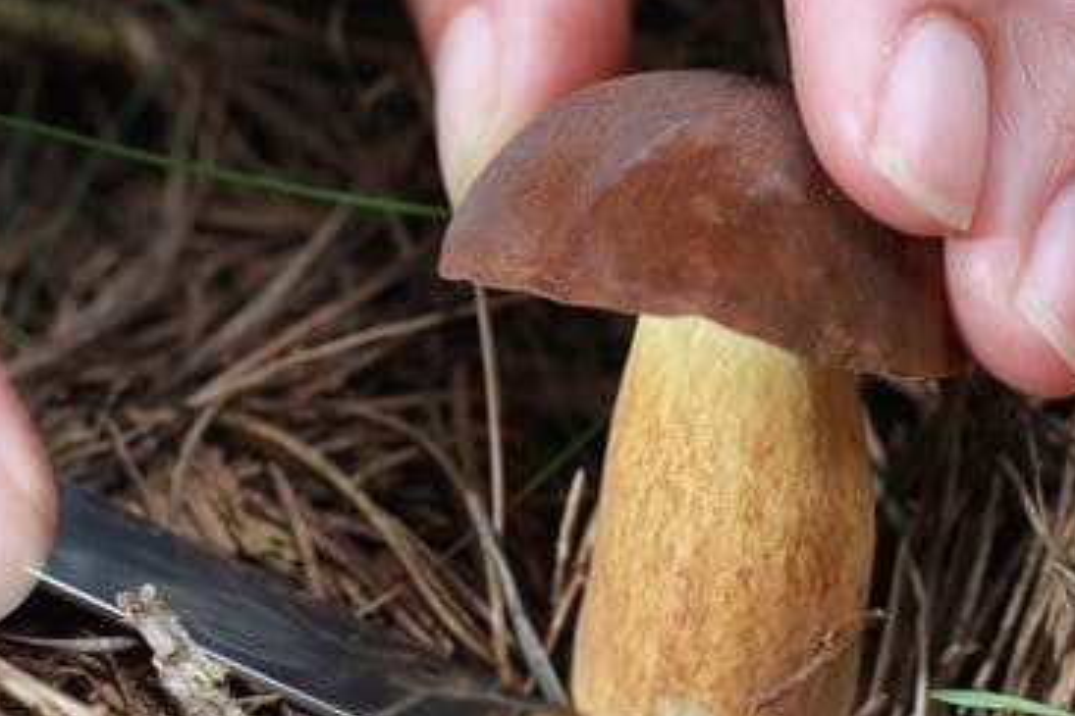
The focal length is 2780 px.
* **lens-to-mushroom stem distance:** 20.3 centimetres.
